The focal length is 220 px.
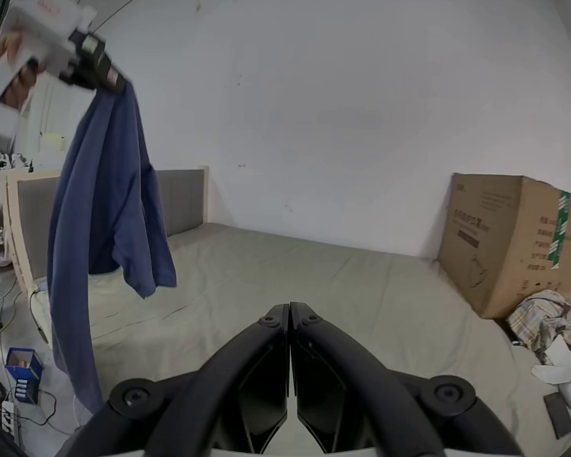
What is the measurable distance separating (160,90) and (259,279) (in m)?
1.750

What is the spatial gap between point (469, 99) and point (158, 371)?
65.88 inches

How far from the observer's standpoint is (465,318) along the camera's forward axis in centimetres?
53.6

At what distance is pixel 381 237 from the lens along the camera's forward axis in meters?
1.158

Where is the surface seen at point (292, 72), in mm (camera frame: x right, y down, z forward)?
(35, -916, 1086)

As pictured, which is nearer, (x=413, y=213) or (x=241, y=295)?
(x=241, y=295)

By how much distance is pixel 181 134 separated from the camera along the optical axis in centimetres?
142.6

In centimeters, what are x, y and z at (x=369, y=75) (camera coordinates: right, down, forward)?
(45.8, -83.1, 95.5)

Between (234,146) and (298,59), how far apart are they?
68.2 centimetres

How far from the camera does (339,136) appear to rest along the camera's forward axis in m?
1.105

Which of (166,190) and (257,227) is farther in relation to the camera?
(257,227)

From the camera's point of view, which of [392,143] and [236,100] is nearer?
[392,143]

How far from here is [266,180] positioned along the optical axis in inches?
51.22

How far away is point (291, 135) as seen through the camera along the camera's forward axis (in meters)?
1.190

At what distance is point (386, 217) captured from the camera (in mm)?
1125

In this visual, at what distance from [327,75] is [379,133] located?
446 mm

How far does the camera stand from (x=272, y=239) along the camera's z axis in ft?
4.024

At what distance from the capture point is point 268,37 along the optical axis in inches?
41.88

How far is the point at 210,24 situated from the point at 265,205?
1.526 metres

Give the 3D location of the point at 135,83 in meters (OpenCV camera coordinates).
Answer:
(-1.493, -1.360, 1.505)

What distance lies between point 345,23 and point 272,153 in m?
0.959

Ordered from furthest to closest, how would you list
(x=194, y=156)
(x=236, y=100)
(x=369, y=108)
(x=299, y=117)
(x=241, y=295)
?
(x=194, y=156) → (x=236, y=100) → (x=299, y=117) → (x=369, y=108) → (x=241, y=295)

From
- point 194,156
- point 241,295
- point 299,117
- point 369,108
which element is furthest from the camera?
point 194,156
